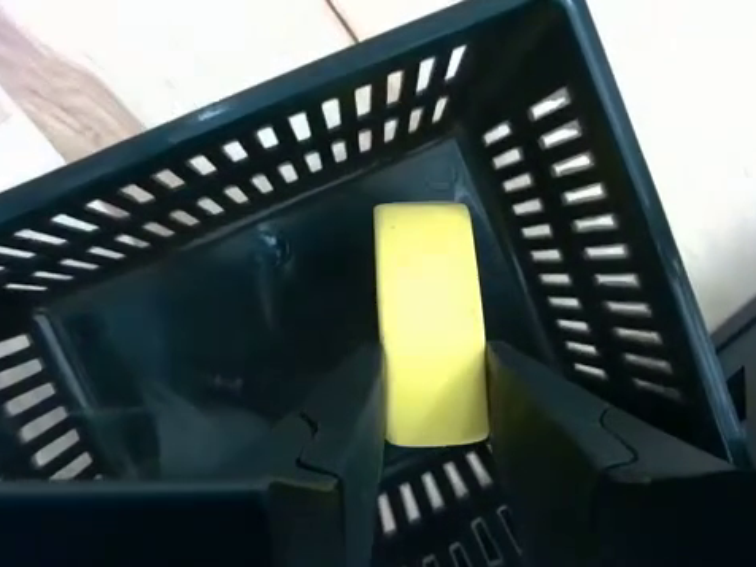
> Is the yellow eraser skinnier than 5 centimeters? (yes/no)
Yes
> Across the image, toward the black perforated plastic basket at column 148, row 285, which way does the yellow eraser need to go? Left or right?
left
